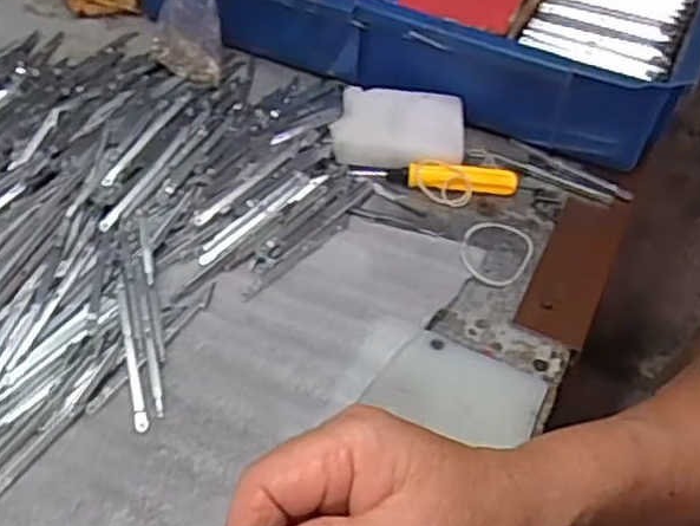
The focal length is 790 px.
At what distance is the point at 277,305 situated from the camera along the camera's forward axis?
1.398 feet

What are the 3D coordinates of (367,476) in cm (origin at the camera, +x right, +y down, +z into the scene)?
(0.6, 6.7, 25.3)

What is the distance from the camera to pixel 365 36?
1.717 feet

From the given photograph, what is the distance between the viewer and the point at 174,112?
0.487m

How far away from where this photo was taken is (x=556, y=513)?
0.901 ft

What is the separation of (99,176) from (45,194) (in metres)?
0.031

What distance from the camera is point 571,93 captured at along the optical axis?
48.7 cm

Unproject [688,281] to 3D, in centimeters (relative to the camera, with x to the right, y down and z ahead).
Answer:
(54.0, 2.8, 126.7)

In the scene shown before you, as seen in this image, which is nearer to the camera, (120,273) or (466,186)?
(120,273)

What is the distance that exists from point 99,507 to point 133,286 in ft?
0.383

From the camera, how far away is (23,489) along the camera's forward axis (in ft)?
1.143

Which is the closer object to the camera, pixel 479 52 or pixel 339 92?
pixel 479 52

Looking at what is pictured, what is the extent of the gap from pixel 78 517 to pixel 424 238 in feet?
0.778

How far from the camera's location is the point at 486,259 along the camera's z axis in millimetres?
460

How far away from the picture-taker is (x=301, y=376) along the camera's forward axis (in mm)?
392

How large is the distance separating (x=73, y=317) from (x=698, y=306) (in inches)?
42.87

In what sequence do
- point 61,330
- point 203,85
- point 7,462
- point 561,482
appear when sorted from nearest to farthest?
point 561,482, point 7,462, point 61,330, point 203,85

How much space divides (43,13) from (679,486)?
1.837 ft

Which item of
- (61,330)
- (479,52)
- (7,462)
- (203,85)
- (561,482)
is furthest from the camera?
(203,85)

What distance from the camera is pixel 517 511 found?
0.264 metres

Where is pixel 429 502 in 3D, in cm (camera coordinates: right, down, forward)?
(2.5, 7.4, 25.1)

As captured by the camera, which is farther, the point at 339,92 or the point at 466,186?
the point at 339,92

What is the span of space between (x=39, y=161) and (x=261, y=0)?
189 millimetres
